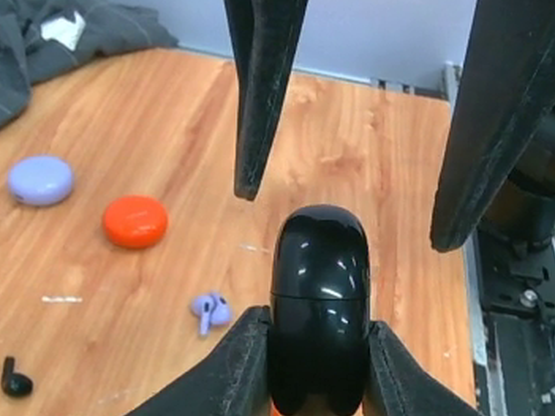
What's the range from the camera to the point at 506,217? No need to be exact. Tell me briefly.
Roughly 0.50 m.
Assess if the point at 73,369 is at a larger distance from the camera than the point at 101,71.
Nope
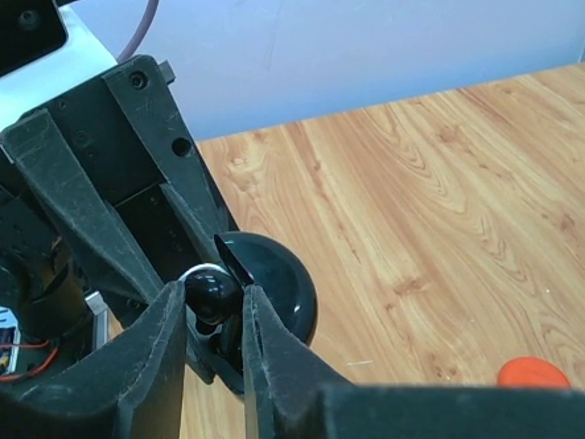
What's the range from the camera to the point at 305,232? No need to be exact. Tell me briefly.
Roughly 0.55 m.
Assess if the point at 436,246 is at a larger distance from the camera than the point at 303,98.
Nope
